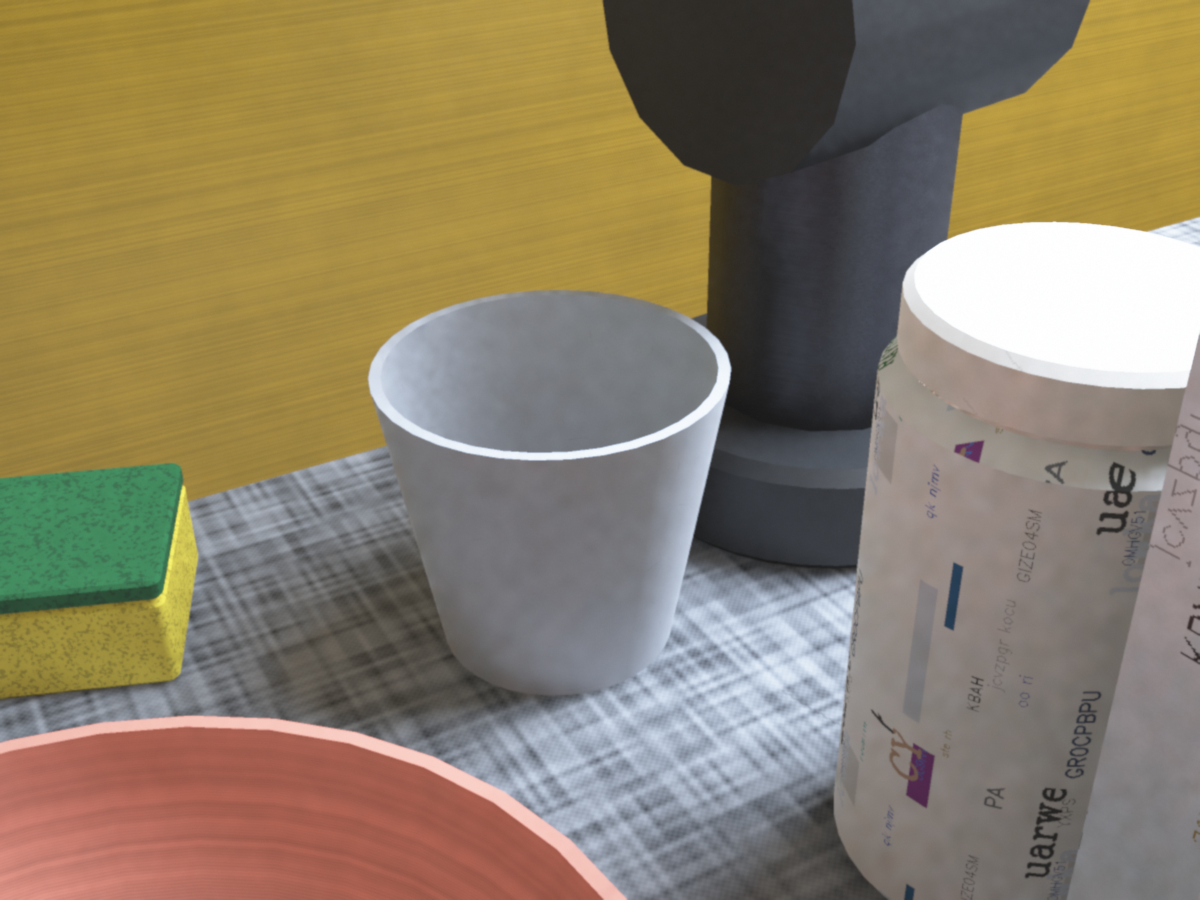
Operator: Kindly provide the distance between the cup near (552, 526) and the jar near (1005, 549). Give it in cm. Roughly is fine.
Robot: 12
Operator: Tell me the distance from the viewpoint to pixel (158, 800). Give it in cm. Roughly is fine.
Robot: 27
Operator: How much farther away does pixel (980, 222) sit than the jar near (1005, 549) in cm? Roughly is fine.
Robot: 66
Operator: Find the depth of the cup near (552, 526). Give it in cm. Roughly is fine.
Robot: 33
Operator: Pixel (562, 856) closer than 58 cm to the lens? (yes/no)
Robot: Yes.
